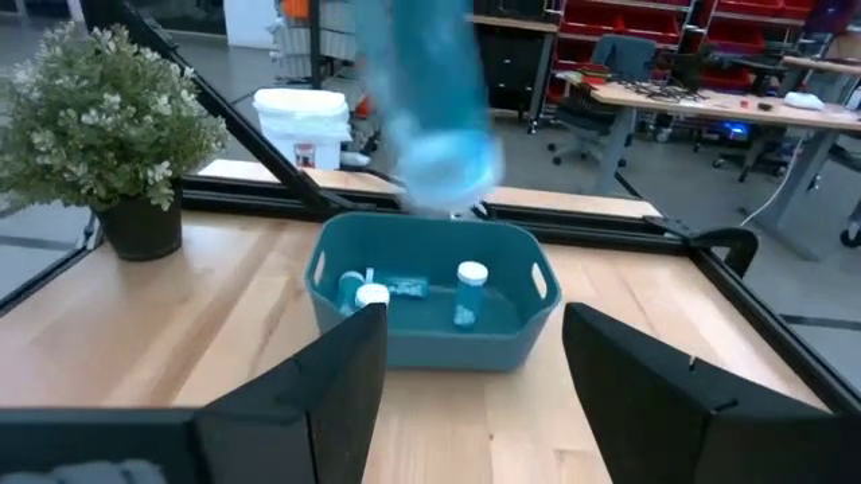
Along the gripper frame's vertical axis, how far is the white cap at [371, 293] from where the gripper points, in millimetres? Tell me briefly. It's 105 mm down in the gripper's frame.
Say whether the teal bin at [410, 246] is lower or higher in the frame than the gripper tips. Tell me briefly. The teal bin at [410, 246] is higher in the frame.
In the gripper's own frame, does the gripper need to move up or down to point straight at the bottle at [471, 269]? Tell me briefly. Shift down.
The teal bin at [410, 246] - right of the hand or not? Nope
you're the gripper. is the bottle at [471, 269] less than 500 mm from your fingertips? Yep
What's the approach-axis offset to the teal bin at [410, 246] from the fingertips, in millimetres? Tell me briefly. About 321 mm.
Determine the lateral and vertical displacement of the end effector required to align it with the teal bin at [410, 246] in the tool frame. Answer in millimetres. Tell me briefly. Go 33 mm left and 104 mm down.
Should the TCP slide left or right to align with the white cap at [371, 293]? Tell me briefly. Left for the white cap at [371, 293].
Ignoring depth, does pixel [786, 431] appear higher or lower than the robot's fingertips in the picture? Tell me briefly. Pixel [786, 431] is lower in the picture.
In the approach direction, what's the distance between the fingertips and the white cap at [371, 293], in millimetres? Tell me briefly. Estimated 219 mm.
